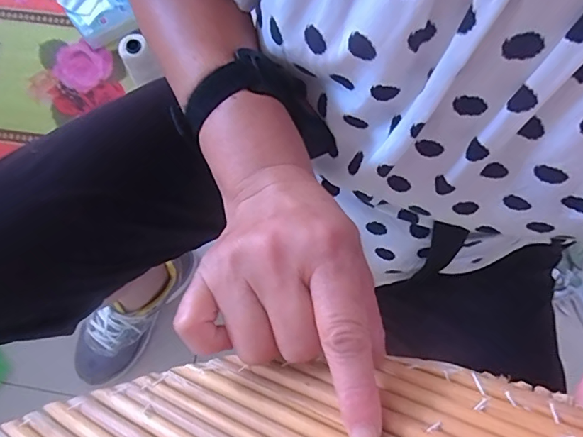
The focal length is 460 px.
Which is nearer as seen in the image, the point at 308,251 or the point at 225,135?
the point at 308,251

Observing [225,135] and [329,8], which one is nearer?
[329,8]

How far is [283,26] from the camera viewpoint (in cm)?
26.9

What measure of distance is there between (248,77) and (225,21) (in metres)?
0.04

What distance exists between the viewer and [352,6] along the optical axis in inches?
9.11

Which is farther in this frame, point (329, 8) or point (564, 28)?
point (329, 8)

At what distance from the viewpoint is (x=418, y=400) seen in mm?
192

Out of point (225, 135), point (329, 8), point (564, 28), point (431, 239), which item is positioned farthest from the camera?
point (431, 239)

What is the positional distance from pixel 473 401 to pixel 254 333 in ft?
0.31

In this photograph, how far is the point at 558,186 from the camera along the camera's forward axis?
0.859ft

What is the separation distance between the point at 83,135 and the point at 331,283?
0.788 feet

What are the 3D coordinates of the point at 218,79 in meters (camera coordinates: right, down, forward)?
(-0.045, -0.084, 0.281)

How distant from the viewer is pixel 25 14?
0.82 m

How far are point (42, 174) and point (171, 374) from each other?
6.60 inches

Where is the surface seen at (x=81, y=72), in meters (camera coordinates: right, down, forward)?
(-0.366, -0.253, 0.807)

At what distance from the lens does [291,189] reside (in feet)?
0.80

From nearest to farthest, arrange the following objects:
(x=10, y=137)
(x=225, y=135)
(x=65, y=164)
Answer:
1. (x=225, y=135)
2. (x=65, y=164)
3. (x=10, y=137)

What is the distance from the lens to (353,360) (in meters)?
0.18

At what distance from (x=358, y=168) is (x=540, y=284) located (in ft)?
0.80

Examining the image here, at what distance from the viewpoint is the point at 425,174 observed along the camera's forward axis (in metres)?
0.30

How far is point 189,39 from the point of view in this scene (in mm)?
293

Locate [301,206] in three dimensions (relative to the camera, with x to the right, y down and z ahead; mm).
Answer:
(4, -5, 218)

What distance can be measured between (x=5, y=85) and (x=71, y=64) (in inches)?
4.56
